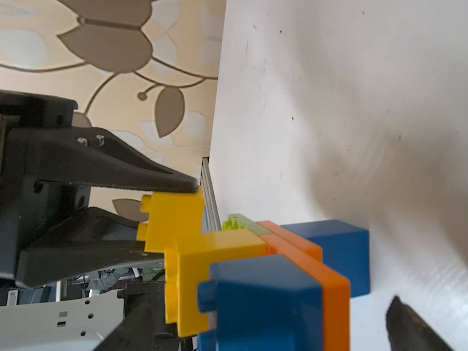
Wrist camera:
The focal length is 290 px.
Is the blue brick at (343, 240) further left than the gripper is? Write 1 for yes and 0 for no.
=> 0
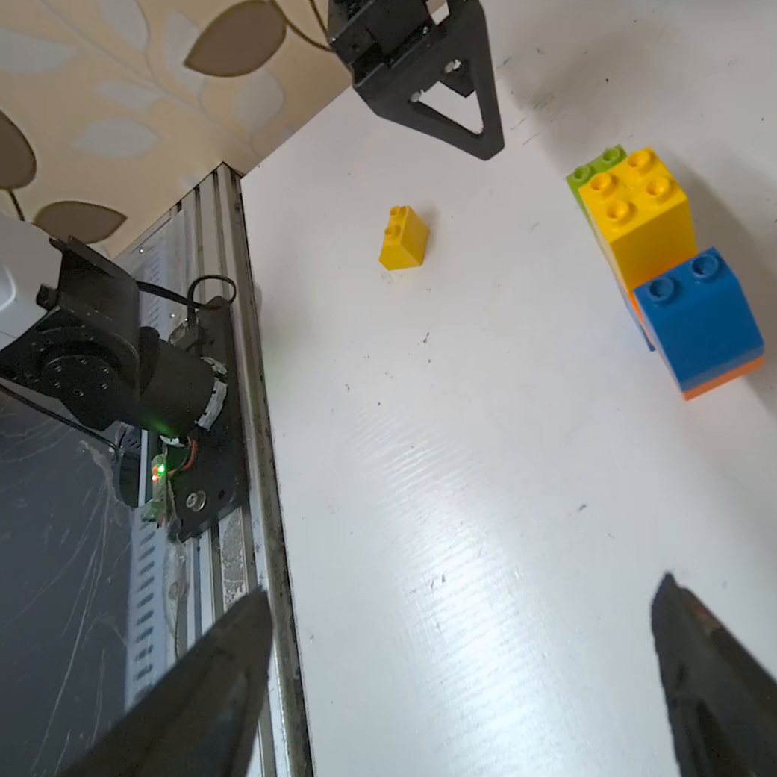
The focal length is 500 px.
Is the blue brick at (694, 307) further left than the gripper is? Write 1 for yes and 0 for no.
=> 0
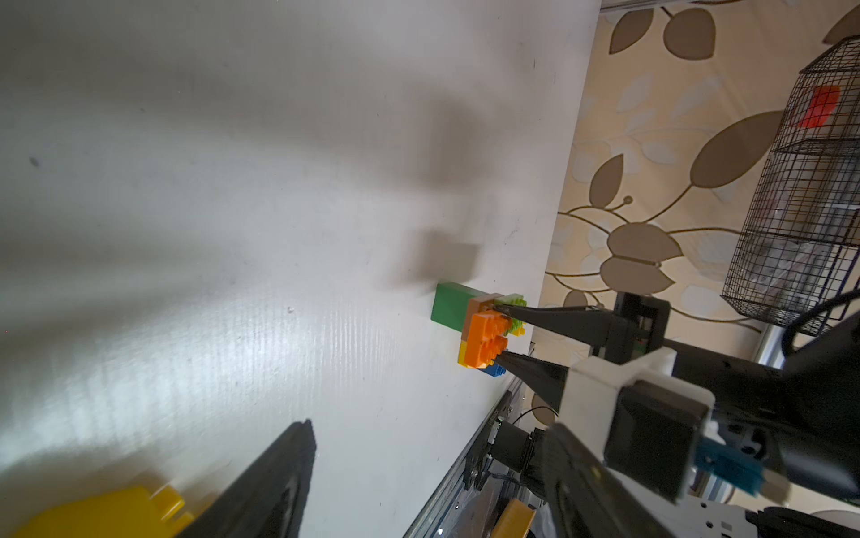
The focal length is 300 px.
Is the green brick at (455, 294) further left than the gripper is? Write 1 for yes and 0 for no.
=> 0
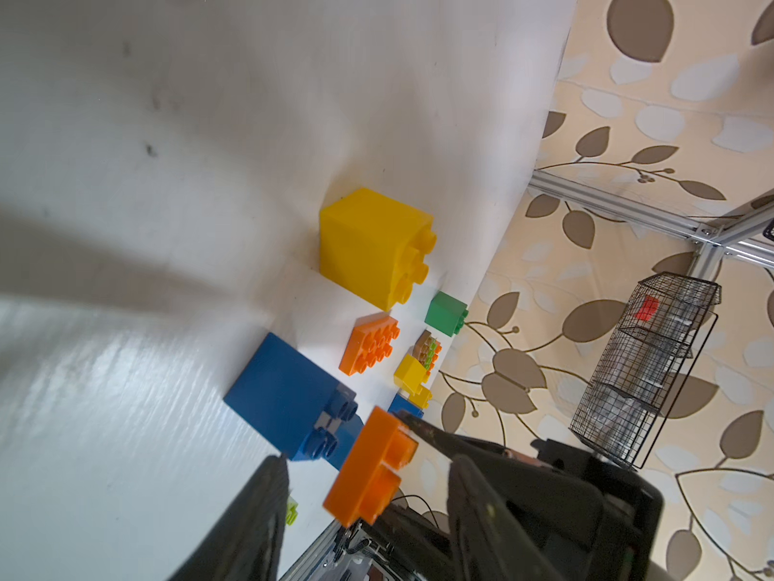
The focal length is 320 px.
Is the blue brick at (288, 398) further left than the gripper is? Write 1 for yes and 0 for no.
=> 1
